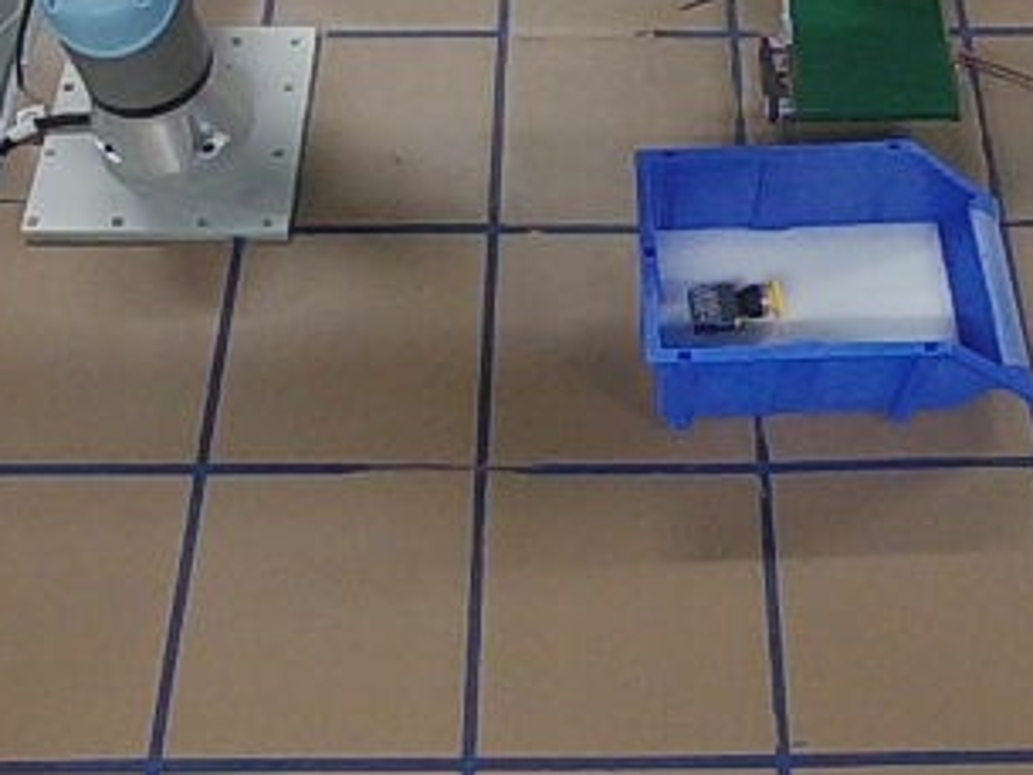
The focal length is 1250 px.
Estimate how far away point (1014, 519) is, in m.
1.033
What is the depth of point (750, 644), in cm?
98.5
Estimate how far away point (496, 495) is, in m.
1.050
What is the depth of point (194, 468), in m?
1.063
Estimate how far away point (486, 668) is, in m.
0.980
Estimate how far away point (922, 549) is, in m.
1.023
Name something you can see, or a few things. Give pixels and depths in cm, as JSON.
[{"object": "yellow push button", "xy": [712, 306], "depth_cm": 107.3}, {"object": "green conveyor belt", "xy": [865, 1], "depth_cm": 123.3}, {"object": "white foam pad right bin", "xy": [845, 285], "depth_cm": 111.2}]
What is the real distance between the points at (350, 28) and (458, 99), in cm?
15.1
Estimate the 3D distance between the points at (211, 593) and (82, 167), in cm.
44.8
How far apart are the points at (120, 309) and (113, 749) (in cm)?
38.9
